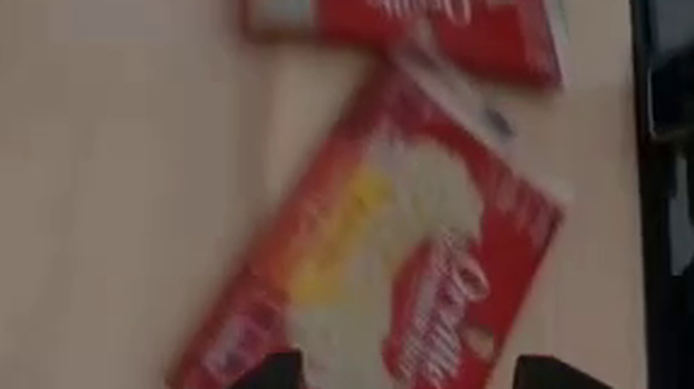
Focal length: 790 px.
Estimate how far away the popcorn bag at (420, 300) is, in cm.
30.8
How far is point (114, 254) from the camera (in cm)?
25.5
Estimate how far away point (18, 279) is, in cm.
23.9
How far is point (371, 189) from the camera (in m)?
0.298
